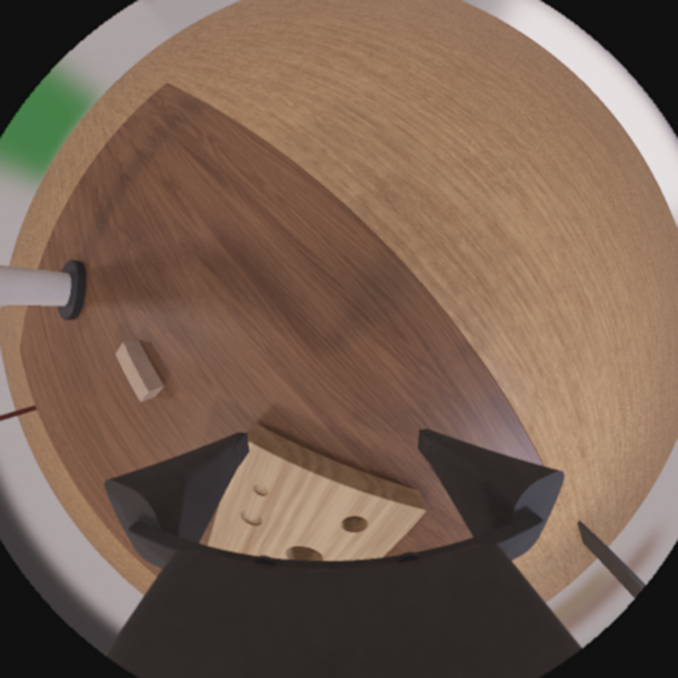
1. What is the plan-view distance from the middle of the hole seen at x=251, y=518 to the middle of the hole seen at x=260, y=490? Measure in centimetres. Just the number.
4
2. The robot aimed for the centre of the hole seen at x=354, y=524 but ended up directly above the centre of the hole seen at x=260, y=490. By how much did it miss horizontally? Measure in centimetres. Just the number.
9
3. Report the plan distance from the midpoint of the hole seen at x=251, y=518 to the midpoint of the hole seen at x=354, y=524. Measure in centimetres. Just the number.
10
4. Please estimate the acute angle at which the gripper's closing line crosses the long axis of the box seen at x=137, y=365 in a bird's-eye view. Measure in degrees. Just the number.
53
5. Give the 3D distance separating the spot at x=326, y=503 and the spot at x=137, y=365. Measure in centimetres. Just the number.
22
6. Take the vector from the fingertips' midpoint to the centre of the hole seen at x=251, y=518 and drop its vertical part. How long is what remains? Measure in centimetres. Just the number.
14
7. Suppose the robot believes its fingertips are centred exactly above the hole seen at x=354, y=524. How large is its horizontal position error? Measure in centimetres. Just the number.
10
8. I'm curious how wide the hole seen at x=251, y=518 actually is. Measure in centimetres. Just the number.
2
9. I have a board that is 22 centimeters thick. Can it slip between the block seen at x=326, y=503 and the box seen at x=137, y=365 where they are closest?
No
